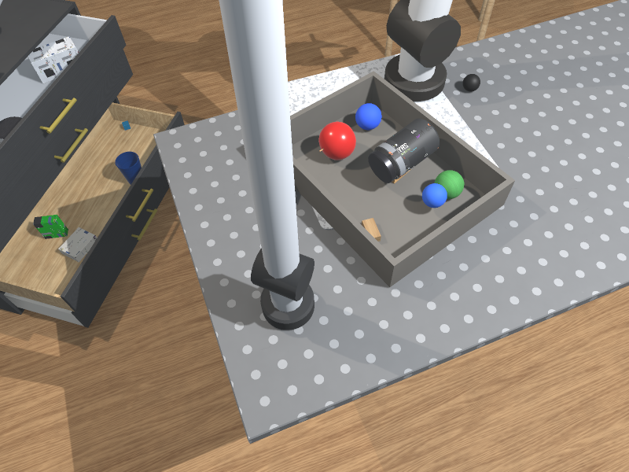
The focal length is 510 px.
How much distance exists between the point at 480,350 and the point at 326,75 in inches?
36.50

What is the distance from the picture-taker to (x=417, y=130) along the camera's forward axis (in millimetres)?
975

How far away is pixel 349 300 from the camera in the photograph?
89.9 centimetres

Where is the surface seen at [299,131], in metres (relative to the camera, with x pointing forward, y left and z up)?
(1.088, 0.033, 0.223)

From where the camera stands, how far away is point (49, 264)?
5.218ft

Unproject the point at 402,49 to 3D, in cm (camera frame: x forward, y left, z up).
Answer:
(112.4, -19.6, 41.3)

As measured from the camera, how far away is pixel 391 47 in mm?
2361

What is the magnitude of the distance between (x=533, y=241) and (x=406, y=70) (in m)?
0.48

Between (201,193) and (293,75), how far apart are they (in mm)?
1382

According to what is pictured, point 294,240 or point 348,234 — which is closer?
point 294,240

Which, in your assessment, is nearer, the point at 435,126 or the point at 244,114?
the point at 244,114

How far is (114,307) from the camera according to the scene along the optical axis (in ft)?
5.41

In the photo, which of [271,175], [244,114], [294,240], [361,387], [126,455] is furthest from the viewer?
[126,455]

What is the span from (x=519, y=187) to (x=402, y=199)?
0.24 meters

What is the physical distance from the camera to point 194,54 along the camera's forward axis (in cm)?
236.8

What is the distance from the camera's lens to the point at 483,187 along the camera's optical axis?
39.70 inches

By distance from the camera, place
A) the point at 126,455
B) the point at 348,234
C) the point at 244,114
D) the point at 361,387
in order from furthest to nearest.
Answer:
the point at 126,455 → the point at 348,234 → the point at 361,387 → the point at 244,114

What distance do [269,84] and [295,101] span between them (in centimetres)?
73.3

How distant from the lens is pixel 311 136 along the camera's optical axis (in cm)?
111.7

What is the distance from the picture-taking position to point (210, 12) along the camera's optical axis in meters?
2.55

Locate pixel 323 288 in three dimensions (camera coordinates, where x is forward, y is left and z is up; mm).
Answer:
(914, -16, -94)

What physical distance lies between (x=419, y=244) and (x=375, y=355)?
0.20 m
